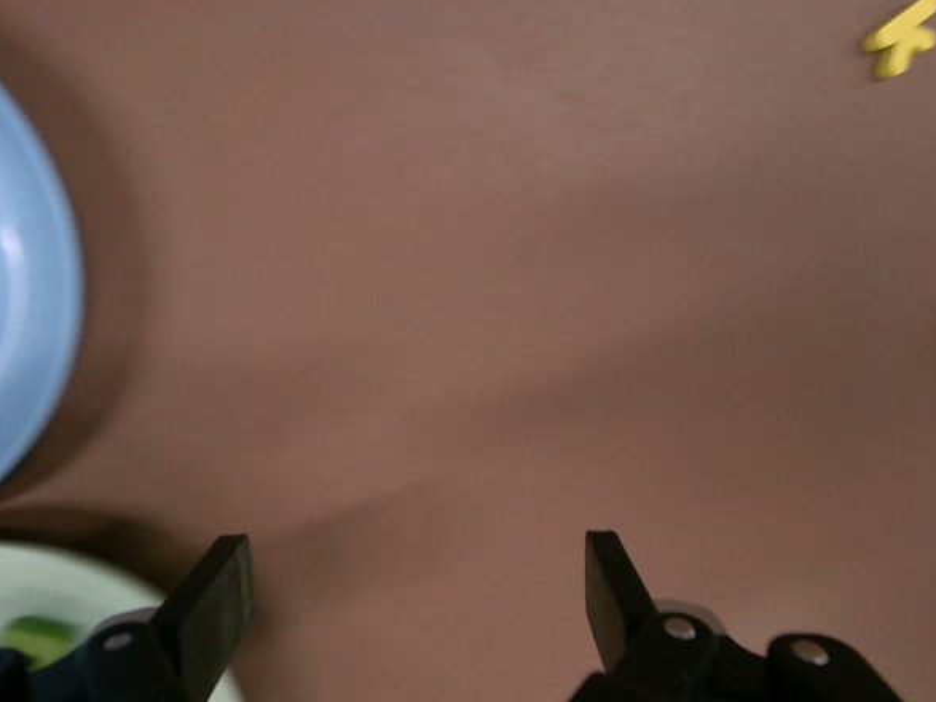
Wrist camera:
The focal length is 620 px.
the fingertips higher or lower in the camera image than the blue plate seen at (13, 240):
lower
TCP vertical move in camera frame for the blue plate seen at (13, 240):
up
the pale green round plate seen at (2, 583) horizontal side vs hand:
left
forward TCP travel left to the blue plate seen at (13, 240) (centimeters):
7.3
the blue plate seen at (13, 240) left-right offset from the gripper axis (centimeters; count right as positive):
-15.4
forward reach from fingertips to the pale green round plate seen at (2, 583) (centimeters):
6.9
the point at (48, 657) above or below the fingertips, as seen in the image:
below
